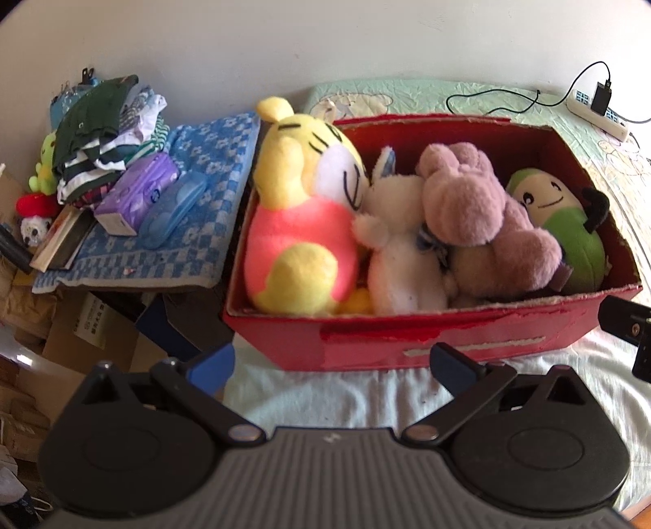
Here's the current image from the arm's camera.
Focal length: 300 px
Of the surface at (525, 366) and the white plush at pixel (403, 265), which sits deeper in the scene? If something is missing from the image, reply "absent". Answer: It's the surface at (525, 366).
Give a pixel on a yellow tiger plush, and its distance along the optical axis in cm. If something is missing from the image, reply "absent". Answer: (301, 228), 18cm
Find the purple plush and give the pixel. If something is missing from the image, reply "absent". Answer: (480, 216)
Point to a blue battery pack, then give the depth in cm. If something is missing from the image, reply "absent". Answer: absent
How far apart are the surface at (251, 338) and the surface at (290, 360) in real space, point to point? Measure in cm. No need to be exact. Answer: ~6cm
Locate a green plush and estimate the distance from the camera (cm). If something is missing from the image, reply "absent". Answer: (570, 232), 18cm
